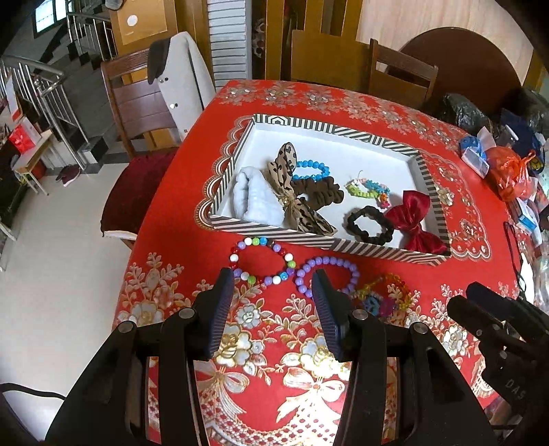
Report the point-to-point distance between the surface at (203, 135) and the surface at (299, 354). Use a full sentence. The vector from the surface at (203, 135) to the surface at (299, 354) has a length of 15.4 inches.
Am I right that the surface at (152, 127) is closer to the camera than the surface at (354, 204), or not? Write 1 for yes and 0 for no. 0
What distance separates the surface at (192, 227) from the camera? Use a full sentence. The z-distance from the camera to the surface at (192, 227) is 10.4 inches.
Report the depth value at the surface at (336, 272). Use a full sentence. The surface at (336, 272) lies at roughly 9.4 inches from the camera.
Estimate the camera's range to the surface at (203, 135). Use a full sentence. Along the camera's viewing axis, the surface at (203, 135) is 14.5 inches out.
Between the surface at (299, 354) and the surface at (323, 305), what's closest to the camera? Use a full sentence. In the depth comparison of the surface at (299, 354) and the surface at (323, 305), the closer one is the surface at (323, 305).
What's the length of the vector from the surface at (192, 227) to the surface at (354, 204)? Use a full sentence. A straight line from the surface at (192, 227) to the surface at (354, 204) would be 9.0 inches long.
